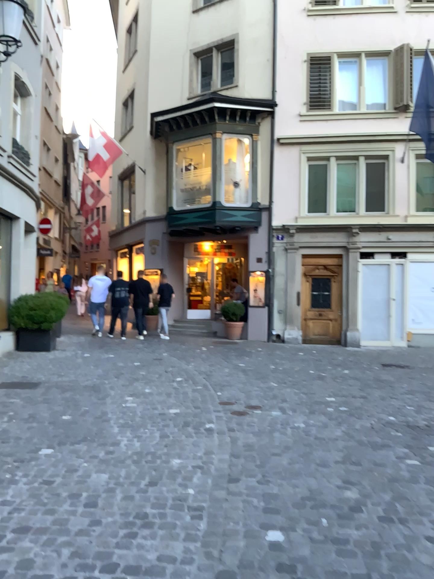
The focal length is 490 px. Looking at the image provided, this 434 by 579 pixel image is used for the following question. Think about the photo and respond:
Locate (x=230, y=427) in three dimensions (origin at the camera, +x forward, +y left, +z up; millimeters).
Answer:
(4707, -140, -1391)

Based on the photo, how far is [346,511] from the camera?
287 centimetres

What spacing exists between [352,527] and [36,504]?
183 cm

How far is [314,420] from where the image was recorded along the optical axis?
4953 millimetres

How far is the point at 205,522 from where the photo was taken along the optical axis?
2.72 m

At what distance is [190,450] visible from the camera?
157 inches

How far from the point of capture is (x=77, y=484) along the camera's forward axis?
10.5 feet

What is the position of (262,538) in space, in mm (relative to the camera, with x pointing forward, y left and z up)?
(2547, -241, -1331)

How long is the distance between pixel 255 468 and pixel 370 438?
51.2 inches

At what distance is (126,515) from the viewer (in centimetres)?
277

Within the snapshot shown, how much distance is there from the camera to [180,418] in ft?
16.4

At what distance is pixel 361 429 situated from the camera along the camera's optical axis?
4609 millimetres

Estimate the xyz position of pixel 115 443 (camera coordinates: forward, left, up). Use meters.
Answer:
(4.09, 0.84, -1.34)

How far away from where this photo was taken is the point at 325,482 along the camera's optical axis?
3330 mm
